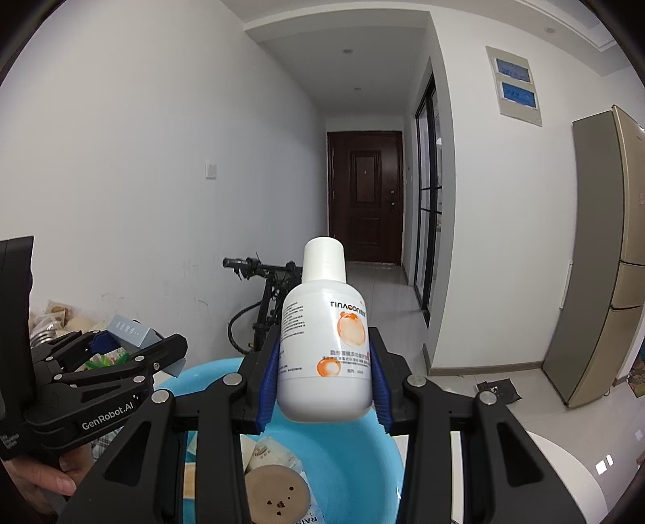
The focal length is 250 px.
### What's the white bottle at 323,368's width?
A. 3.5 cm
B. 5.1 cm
A

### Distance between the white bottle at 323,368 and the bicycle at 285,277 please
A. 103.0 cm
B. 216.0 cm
A

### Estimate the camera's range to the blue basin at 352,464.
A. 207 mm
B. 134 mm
A

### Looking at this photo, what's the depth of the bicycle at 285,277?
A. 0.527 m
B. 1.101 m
B

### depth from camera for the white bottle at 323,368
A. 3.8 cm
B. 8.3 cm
B

